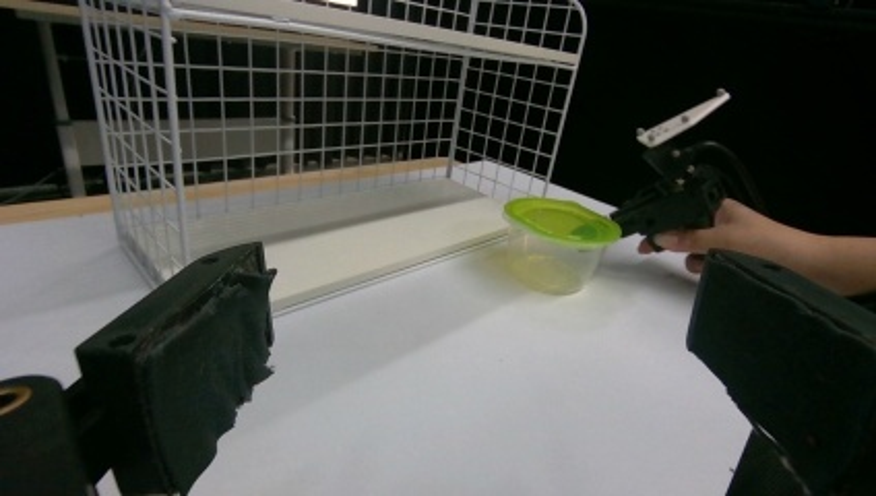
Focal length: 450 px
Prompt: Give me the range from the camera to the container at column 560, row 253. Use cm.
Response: Maybe 39.0 cm.

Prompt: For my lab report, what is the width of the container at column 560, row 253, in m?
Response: It's about 0.083 m across.

